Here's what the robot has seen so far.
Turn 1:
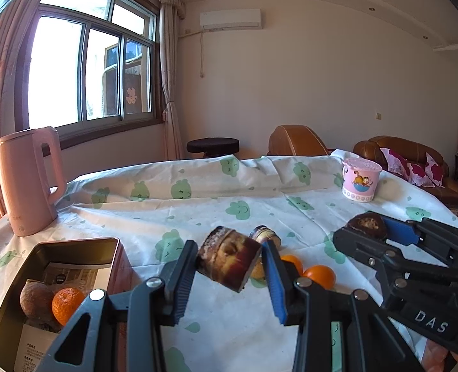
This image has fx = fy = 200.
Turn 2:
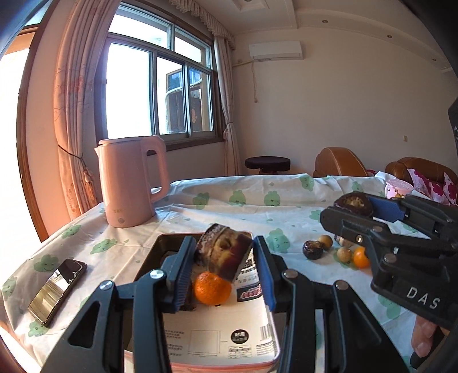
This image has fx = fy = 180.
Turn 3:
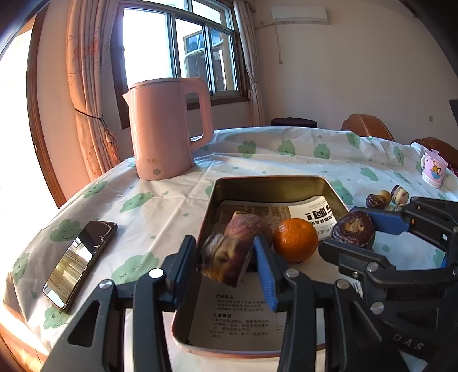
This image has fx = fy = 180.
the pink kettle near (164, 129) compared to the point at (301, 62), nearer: pink kettle near (164, 129)
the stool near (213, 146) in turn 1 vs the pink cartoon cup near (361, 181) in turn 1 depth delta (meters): 1.67
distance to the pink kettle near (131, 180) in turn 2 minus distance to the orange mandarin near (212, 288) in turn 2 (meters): 0.19
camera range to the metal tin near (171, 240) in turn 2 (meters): 0.27
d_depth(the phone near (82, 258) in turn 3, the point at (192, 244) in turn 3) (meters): 0.06
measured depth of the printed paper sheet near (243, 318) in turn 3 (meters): 0.11
